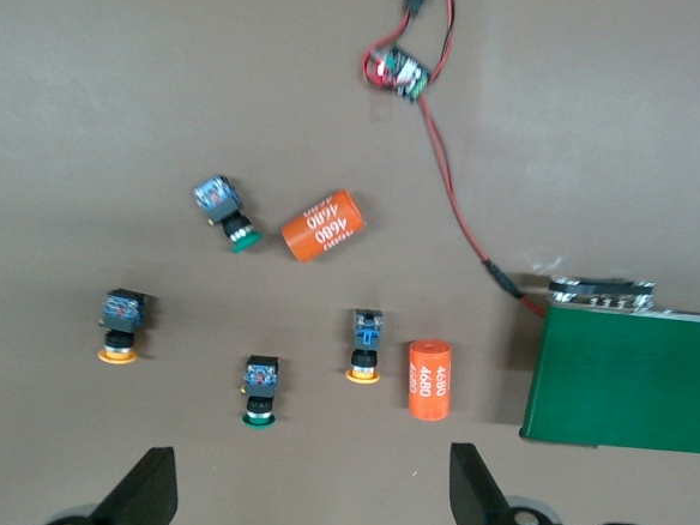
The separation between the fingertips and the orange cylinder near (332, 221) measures 32.7 centimetres.
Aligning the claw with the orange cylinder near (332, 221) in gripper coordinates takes 0.3 centimetres to the left and 9.4 centimetres up.
